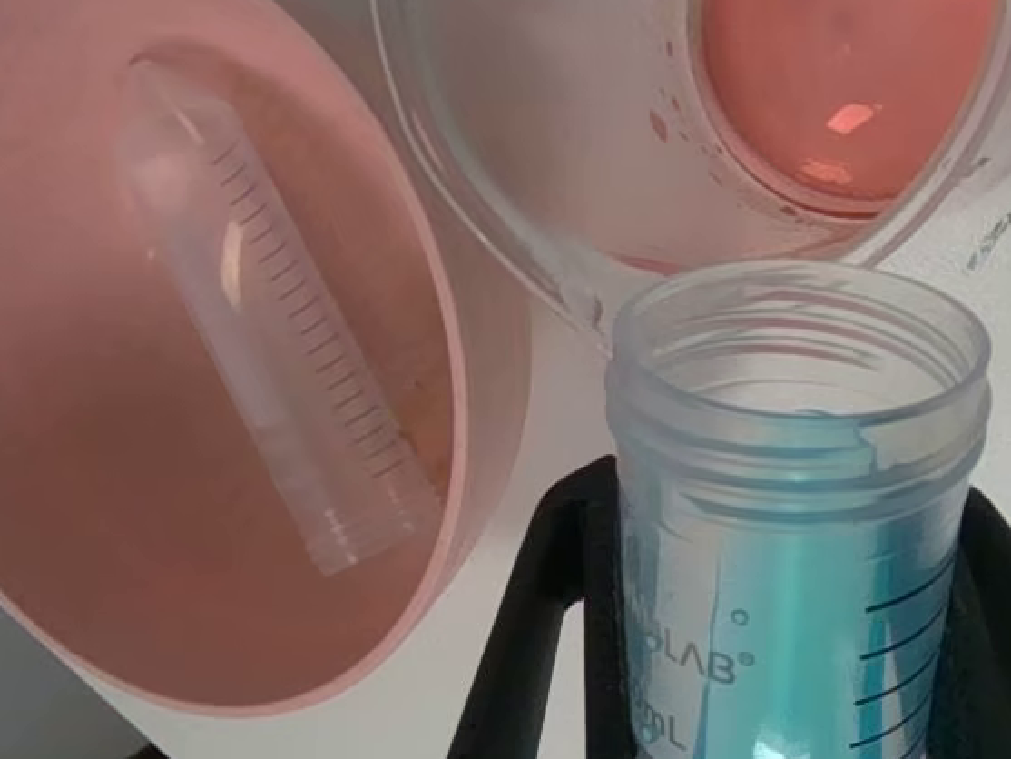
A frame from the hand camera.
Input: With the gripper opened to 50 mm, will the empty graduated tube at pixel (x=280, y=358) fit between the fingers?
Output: Yes.
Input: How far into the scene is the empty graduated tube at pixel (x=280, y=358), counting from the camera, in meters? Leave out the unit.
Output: 0.253
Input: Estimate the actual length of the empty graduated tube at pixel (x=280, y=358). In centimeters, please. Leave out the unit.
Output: 11.7
